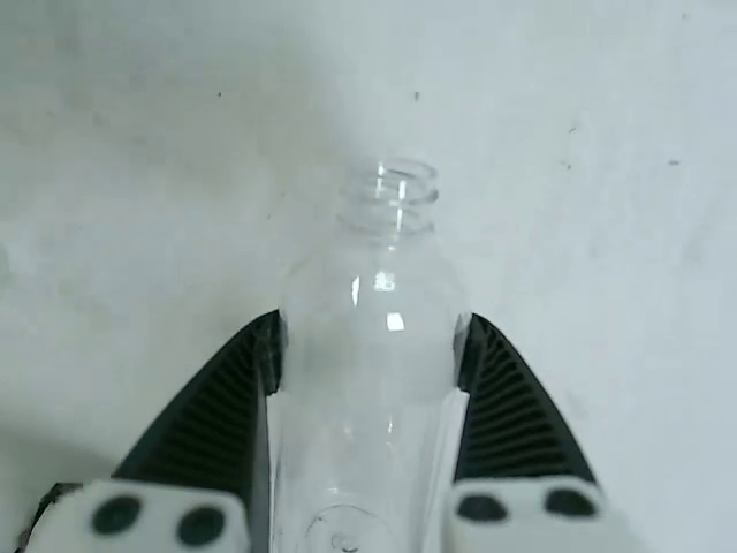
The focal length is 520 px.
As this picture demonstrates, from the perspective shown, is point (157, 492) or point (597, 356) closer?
point (157, 492)

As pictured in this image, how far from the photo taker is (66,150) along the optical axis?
6.31 inches

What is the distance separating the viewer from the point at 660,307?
0.577ft

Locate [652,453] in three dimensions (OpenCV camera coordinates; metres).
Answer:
(0.107, 0.069, 0.203)

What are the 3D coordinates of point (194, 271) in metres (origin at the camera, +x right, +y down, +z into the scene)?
(-0.062, -0.002, 0.177)

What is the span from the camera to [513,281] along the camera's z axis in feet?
0.569

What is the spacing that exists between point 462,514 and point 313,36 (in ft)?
0.411

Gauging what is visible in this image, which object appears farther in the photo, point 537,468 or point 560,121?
point 560,121

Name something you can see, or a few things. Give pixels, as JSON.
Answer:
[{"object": "uncapped bottle", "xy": [369, 289]}]

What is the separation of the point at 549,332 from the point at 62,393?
0.185 m

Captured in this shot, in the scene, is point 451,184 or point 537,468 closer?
point 537,468

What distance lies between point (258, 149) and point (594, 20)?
0.101 metres

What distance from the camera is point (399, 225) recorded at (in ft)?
0.519

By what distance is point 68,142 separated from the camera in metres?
0.159

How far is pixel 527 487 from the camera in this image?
0.257ft

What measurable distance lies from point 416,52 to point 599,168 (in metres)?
0.064

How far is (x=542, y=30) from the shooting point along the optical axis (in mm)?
141

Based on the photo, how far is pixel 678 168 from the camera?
0.156m
